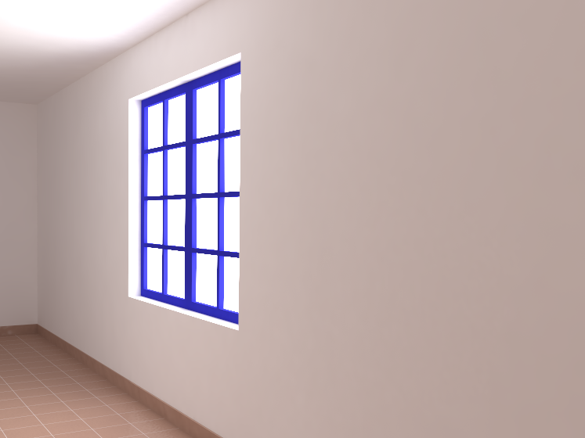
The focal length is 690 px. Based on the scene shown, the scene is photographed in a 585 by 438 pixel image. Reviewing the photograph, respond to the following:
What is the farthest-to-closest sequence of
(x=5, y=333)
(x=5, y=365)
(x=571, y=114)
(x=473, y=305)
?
(x=5, y=333) → (x=5, y=365) → (x=473, y=305) → (x=571, y=114)

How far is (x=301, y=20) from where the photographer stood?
3096mm

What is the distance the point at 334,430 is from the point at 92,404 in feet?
7.98

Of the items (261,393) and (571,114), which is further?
(261,393)

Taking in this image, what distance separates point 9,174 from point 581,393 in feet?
22.2

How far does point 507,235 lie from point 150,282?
348 centimetres

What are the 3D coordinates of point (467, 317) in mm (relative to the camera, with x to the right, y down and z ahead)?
(567, 321, 2245)

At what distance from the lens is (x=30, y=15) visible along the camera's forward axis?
4.19m

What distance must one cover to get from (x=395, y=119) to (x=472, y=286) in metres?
0.70

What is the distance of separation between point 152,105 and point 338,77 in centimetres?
243

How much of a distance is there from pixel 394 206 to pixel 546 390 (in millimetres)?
861

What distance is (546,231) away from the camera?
6.56ft

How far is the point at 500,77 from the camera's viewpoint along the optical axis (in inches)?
84.7

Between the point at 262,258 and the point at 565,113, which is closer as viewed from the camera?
the point at 565,113

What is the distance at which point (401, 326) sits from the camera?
8.26 feet

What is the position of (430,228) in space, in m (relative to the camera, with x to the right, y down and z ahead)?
(0.47, 0.03, 2.40)

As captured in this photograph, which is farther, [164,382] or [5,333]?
[5,333]

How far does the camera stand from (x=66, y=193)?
6.52 meters

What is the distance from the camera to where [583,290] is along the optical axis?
74.6 inches

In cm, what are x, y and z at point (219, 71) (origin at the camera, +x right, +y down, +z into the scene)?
(-42, -84, 400)

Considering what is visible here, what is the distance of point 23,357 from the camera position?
6257 mm

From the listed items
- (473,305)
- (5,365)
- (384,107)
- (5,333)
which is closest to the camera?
(473,305)

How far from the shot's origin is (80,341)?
20.1 feet
